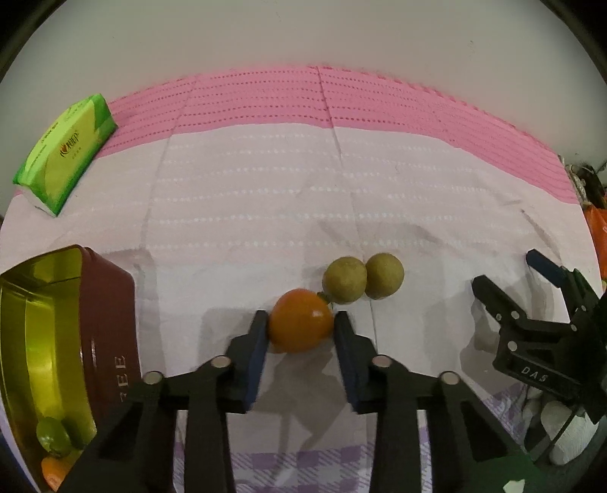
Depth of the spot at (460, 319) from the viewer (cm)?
13.6 centimeters
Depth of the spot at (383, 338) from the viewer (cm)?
13.0 centimeters
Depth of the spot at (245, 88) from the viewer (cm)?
21.4 centimeters
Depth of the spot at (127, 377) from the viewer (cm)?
9.4 centimeters
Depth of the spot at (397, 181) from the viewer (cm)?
17.4 centimeters
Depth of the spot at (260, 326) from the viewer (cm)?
10.3 centimeters
